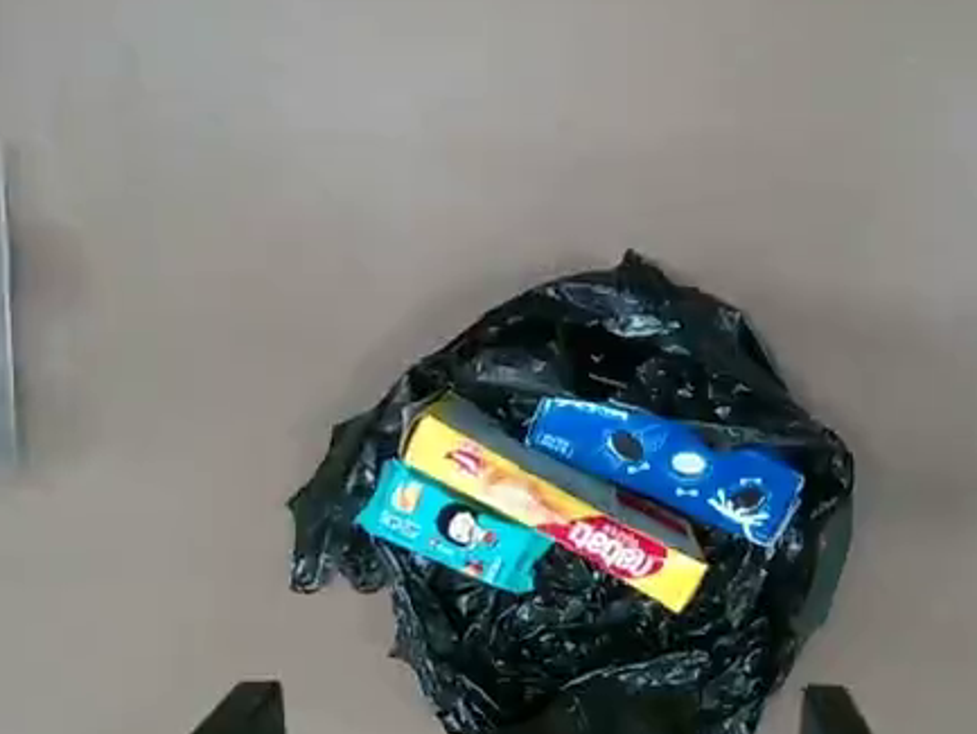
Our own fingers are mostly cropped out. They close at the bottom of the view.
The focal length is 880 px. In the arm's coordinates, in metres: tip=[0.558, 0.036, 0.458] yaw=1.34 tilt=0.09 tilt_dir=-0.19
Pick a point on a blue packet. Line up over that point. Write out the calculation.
Blue packet: pixel (743, 491)
Where the gripper would land: (589, 366)
Gap right in the picture ≈ 0.097 m
Gap up in the picture ≈ -0.085 m
Picture right, in the arm's axes = (cos(yaw), sin(yaw)) = (cos(1.34), sin(1.34)) = (0.229, 0.973)
Picture up, in the arm's axes = (-sin(yaw), cos(yaw)) = (-0.973, 0.229)
Move = gap right · picture right + gap up · picture up = 0.097 · (0.229, 0.973) + (-0.085) · (-0.973, 0.229) = (0.105, 0.075) m
Goal = tip + move = (0.558, 0.036) + (0.105, 0.075) = (0.663, 0.111) m
Length of the move = √(0.105² + 0.075²) = 0.129 m
Already lined up (within 0.02 m)? 0.129 ≥ 0.02, so no
